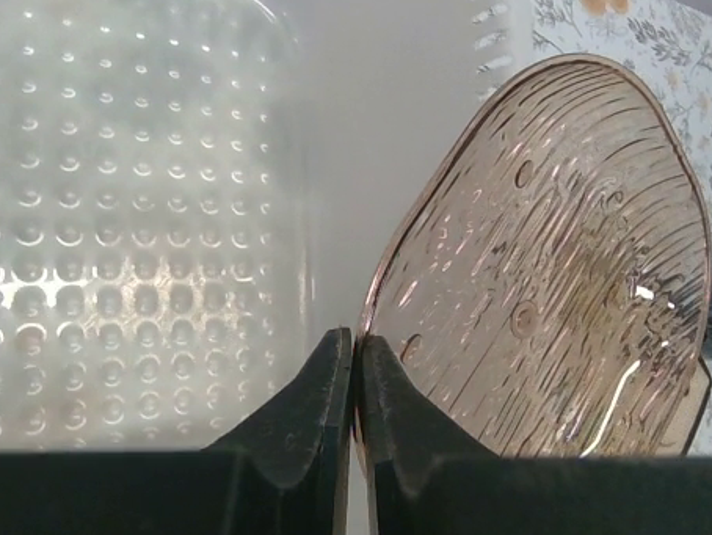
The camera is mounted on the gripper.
In this image, the depth of point (237, 116) is roughly 36cm.
From the viewpoint of this photo, the plate @ (548, 267) is 18cm away.
The distance from the camera to point (491, 85) comes out to 28cm.
